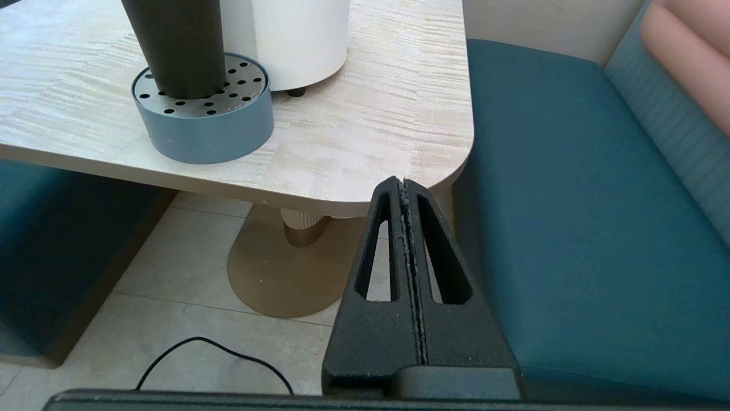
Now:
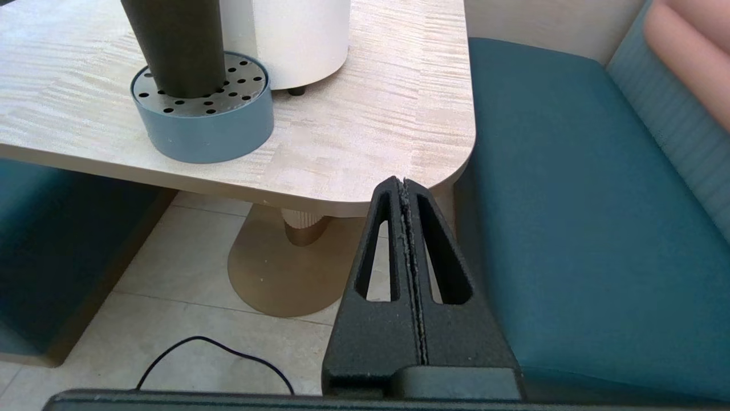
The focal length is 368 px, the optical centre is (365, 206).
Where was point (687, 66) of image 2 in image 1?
[684, 67]
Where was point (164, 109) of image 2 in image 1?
[165, 110]
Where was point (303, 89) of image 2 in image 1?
[303, 90]
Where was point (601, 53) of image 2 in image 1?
[599, 55]
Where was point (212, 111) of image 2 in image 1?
[212, 111]
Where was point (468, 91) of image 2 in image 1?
[466, 92]
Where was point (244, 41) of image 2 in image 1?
[245, 43]
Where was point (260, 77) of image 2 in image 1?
[260, 79]
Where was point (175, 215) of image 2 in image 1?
[175, 216]
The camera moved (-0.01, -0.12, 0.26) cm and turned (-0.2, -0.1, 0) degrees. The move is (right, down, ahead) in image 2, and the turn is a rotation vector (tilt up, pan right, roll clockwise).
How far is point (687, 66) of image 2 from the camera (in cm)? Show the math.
Match in image 1: (684, 67)
Lens distortion: small
Corrected for the turn = (684, 67) rotated by (0.2, 0.1, 0) degrees = (686, 65)
Disparity in x = 686 - 687 = -1 px, too small to triangulate
Depth by eye: about 96.6 cm
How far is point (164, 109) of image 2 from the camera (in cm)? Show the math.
Match in image 1: (165, 110)
Lens distortion: small
Corrected for the turn = (165, 110) rotated by (0.2, 0.1, 0) degrees = (166, 109)
Disparity in x = 166 - 164 = 2 px, too small to triangulate
Depth by eye: about 30.3 cm
